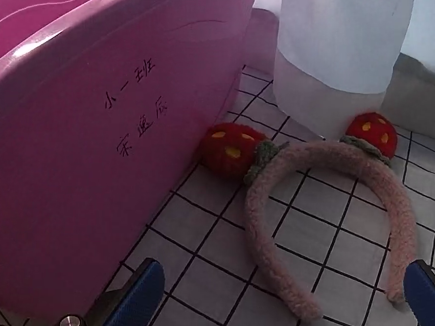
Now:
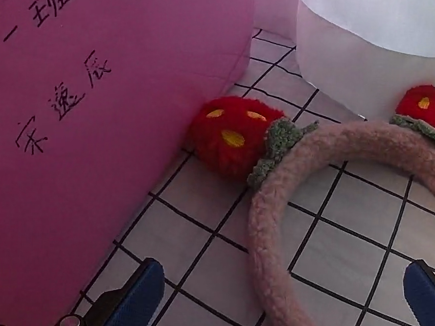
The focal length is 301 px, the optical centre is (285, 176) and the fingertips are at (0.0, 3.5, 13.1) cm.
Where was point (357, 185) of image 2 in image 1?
[317, 185]
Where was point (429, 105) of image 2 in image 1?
[370, 128]
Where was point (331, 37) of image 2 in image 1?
[299, 79]
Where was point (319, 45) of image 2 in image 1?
[290, 85]
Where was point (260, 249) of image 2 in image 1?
[253, 222]
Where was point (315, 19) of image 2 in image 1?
[288, 65]
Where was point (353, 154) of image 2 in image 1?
[314, 163]
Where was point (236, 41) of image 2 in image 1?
[230, 80]
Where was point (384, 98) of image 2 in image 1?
[337, 123]
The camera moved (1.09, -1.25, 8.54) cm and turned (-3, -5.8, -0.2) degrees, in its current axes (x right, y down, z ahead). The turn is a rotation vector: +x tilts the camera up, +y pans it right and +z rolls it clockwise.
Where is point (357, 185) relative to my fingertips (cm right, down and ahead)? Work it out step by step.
Match in image 1: (317, 185)
Lens distortion: small
Without the rotation = (317, 185) rotated by (3, 5.8, 0.2) degrees = (348, 169)
Shift in y = 169 − 185 = -16 px
Pixels from centre = 169 − 176 = -7 px
Depth = (focal length × move down − pixels from centre × move ahead) / shift = (301 × (-1.25) − (-7) × 8.54) / (-16) = (-376.25 − (-59.78)) / (-16) = -316.47 / (-16) = 19.8 cm
Right of the camera ≈ 4.9 cm
Down from the camera ≈ 0.6 cm
Offset = (right, down, depth) − fingertips = (4.9, 0.6, 19.8) − (0.0, 3.5, 13.1) = (4.9, -2.9, 6.7) cm
Between the fingers? no
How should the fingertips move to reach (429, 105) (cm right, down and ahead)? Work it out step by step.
Match in image 1: (370, 128)
Lens distortion: too large to triangulate
Estimated depth ≈ 20.1 cm
Right of the camera ≈ 10.7 cm
Down from the camera ≈ -5.3 cm
Offset = (right, down, depth) − fingertips = (10.7, -5.3, 20.1) − (0.0, 3.5, 13.1) = (10.7, -8.8, 7.0) cm
Between the fingers? no
